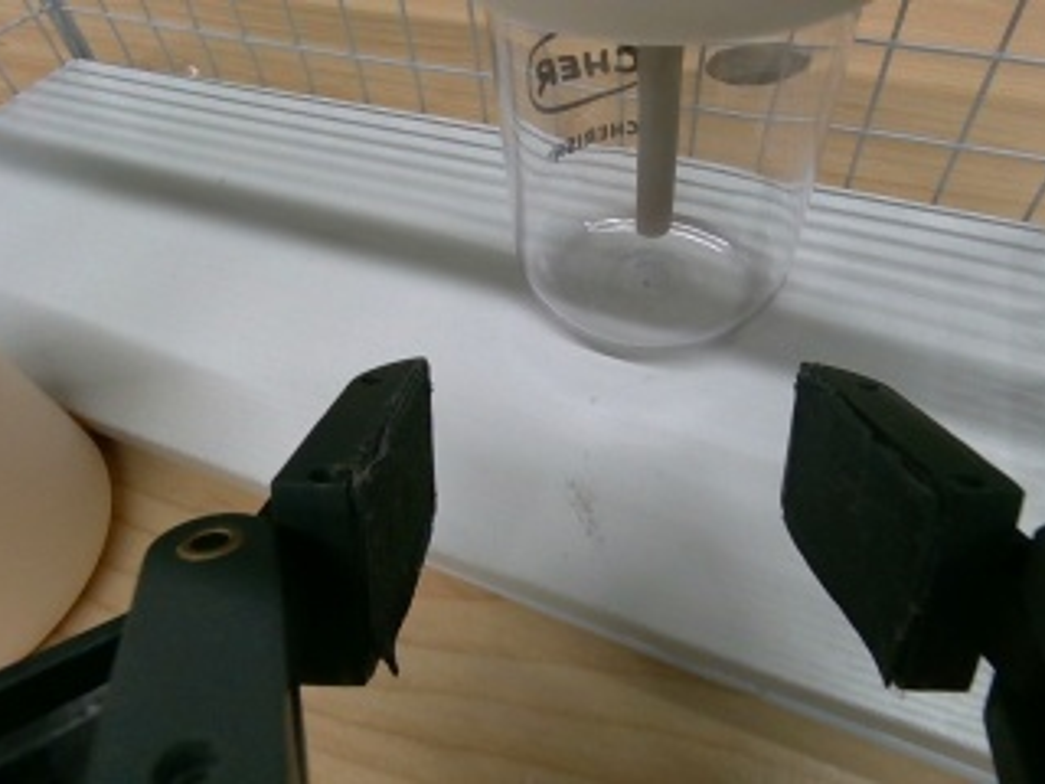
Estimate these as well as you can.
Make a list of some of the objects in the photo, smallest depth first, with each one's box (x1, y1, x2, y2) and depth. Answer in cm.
- beige cylindrical object: [637, 46, 683, 238]; 11.9 cm
- clear plastic container: [490, 10, 856, 350]; 13.9 cm

